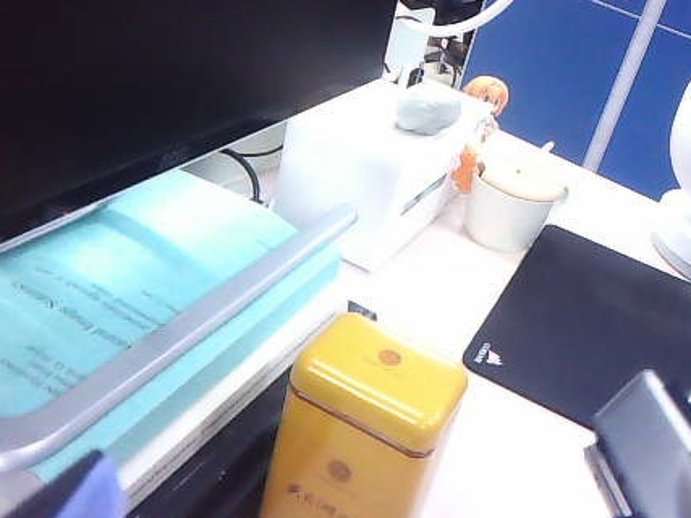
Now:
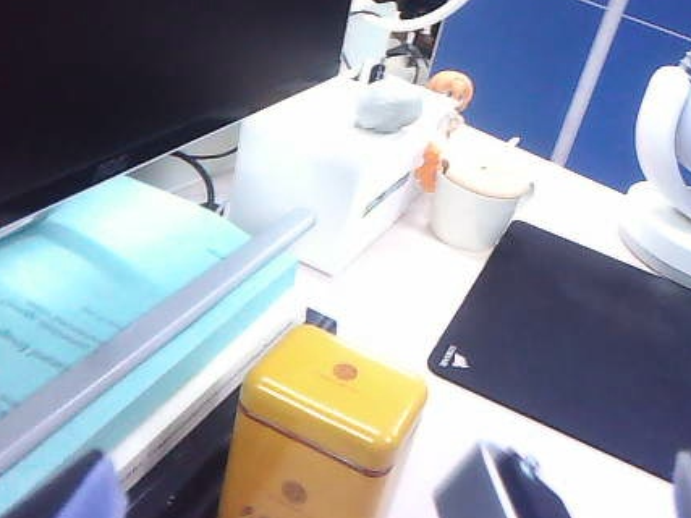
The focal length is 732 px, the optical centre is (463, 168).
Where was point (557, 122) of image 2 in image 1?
[589, 128]
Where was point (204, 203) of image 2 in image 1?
[251, 198]
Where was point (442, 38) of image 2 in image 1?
[475, 45]
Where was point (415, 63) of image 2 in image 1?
[447, 70]
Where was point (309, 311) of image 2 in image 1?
[351, 304]
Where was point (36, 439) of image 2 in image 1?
[102, 410]
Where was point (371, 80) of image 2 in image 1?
[410, 83]
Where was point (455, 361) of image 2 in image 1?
[489, 358]
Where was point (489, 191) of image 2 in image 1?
[524, 194]
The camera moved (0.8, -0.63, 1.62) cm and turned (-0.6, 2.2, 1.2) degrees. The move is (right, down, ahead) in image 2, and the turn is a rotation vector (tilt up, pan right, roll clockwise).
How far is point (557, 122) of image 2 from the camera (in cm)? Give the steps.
In image 1: (589, 128)
Lens distortion: small
Without the rotation = (589, 128) rotated by (0.6, -2.2, -1.2) degrees = (559, 118)
Shift in y = 118 - 122 = -4 px, too small to triangulate
Estimated depth ≈ 276.3 cm
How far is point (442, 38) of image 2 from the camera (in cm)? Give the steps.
In image 1: (475, 45)
Lens distortion: small
Without the rotation = (475, 45) rotated by (0.6, -2.2, -1.2) degrees = (444, 37)
Shift in x = 444 - 442 = 2 px, too small to triangulate
Estimated depth ≈ 285.6 cm
